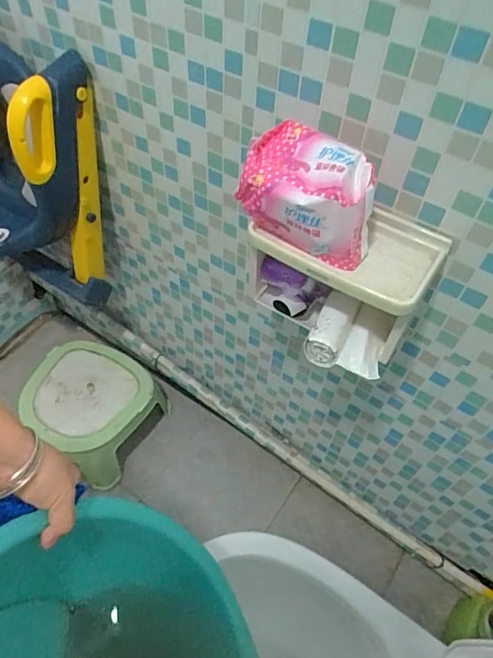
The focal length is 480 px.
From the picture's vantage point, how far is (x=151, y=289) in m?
1.114

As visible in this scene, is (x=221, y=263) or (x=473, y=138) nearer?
(x=473, y=138)

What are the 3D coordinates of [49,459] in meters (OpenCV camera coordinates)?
(-0.171, 0.113, 0.416)

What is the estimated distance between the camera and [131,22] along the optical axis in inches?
25.02

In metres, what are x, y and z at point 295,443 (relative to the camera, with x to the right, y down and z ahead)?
(0.120, 0.283, 1.181)

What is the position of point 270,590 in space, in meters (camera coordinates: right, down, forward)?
(0.040, 0.445, 0.815)

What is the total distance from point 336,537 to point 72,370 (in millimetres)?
779

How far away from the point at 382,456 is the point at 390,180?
24.86 inches

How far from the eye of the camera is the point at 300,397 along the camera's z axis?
104.4 cm

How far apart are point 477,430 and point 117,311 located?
35.69 inches

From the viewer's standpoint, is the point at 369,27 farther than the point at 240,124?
No

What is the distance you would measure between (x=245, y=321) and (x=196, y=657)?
0.584m

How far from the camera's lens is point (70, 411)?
1162 millimetres

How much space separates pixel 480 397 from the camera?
0.726m

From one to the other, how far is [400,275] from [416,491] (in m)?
0.644

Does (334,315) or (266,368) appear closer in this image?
(334,315)

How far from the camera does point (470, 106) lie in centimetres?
46.6

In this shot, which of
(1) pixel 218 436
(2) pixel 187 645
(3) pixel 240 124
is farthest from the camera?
(1) pixel 218 436

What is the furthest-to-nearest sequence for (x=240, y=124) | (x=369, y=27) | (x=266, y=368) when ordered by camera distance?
(x=266, y=368) → (x=240, y=124) → (x=369, y=27)

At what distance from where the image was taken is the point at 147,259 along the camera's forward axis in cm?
102.9

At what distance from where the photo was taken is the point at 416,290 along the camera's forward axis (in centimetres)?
52.3

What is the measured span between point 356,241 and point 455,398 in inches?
14.86

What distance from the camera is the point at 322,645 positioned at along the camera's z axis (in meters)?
0.822
